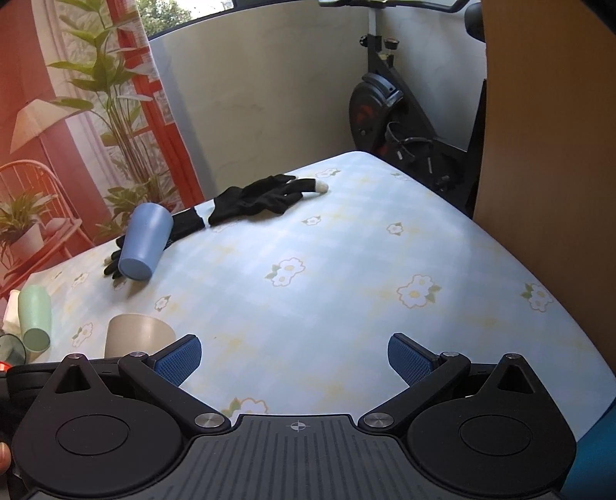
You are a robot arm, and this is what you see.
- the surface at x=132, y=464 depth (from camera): 3.8 cm.
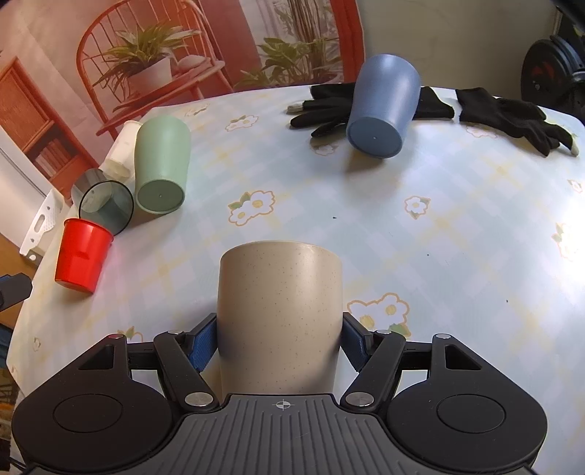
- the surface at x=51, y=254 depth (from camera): 31.6 cm.
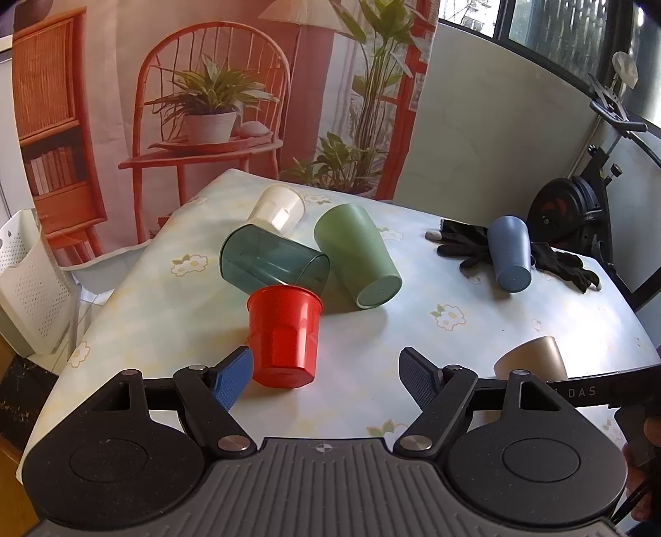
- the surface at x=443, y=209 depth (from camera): 144.4 cm.
